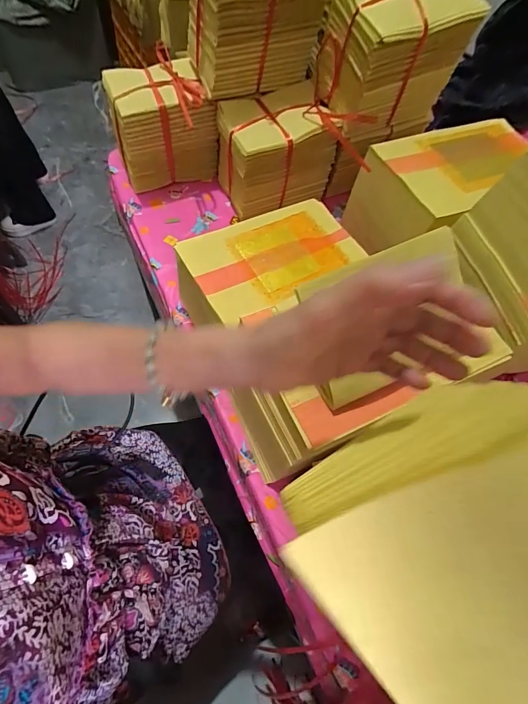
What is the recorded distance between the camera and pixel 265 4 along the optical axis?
1.717 feet

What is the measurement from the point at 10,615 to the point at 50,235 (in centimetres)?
167.6

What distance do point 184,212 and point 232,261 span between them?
0.788 feet

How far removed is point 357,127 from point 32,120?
1.79 metres

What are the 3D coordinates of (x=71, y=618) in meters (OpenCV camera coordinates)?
(-0.149, 0.205, 0.241)

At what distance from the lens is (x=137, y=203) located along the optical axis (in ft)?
2.15

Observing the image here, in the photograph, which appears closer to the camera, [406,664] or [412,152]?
[406,664]

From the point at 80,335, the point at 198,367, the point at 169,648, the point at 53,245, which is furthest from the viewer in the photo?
the point at 53,245

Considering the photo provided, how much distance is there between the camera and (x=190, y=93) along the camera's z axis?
60.3cm

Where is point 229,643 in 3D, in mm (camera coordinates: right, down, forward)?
(-94, 733, 831)

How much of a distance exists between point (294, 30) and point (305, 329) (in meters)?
0.59

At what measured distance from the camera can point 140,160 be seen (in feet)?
2.06

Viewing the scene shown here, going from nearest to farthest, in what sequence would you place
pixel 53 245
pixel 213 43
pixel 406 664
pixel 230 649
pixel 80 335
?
pixel 406 664, pixel 80 335, pixel 213 43, pixel 230 649, pixel 53 245

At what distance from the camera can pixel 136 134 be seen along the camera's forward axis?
59.3 centimetres

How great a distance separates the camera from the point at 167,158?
0.64 metres

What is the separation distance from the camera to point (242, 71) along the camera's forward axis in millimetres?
585

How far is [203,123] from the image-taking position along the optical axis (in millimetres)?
629

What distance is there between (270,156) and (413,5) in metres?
0.23

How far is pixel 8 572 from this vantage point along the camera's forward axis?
0.20 m

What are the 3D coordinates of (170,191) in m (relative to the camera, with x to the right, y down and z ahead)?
(-0.182, -0.290, 0.684)

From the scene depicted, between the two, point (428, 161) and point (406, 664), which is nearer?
point (406, 664)

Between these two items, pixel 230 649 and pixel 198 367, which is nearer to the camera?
pixel 198 367

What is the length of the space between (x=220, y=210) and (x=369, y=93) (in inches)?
10.71
